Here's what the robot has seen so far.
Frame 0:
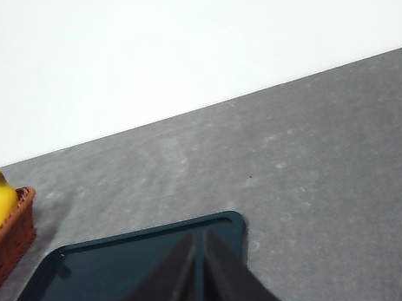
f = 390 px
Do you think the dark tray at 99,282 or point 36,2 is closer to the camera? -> dark tray at 99,282
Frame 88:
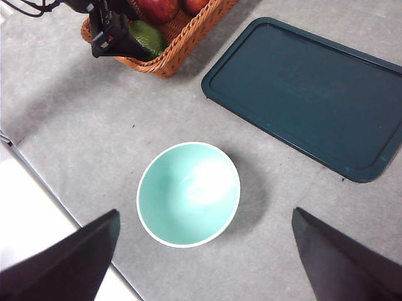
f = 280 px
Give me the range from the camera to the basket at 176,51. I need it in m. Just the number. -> 0.40
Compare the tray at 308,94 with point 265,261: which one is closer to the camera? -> point 265,261
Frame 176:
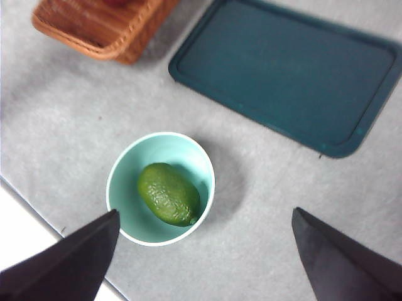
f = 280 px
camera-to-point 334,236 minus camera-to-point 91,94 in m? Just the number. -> -0.34
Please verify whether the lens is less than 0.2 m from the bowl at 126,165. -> No.
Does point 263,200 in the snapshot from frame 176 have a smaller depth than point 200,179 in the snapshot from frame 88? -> Yes.
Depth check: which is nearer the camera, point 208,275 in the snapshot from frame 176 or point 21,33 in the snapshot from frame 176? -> point 208,275 in the snapshot from frame 176
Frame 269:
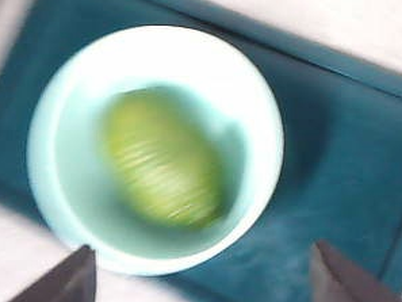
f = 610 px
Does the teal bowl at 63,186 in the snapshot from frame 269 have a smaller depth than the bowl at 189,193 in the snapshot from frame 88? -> Yes.
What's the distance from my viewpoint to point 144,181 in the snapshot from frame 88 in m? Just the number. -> 0.33
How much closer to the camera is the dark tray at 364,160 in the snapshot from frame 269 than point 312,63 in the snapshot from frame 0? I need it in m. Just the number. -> 0.36
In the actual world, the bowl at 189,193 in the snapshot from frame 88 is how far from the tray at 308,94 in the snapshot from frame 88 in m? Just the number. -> 0.21
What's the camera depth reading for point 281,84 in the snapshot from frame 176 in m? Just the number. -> 0.35
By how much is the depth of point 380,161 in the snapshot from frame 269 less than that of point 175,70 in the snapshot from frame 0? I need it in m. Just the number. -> 0.40
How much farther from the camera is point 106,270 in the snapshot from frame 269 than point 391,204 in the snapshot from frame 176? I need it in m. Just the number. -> 0.07
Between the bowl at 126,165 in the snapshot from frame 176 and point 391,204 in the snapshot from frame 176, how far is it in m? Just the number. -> 0.28
